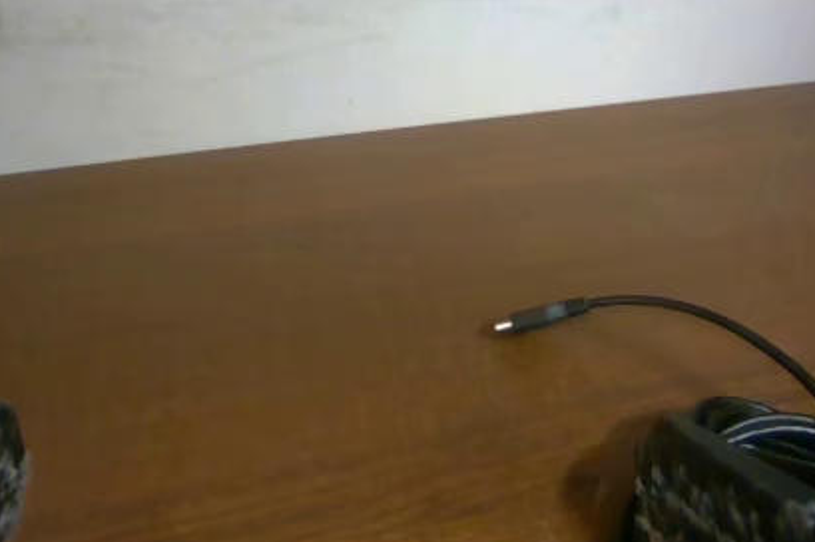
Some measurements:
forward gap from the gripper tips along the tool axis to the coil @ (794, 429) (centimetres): 13
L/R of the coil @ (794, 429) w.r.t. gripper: right
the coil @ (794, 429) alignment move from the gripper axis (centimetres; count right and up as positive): (19, -13)
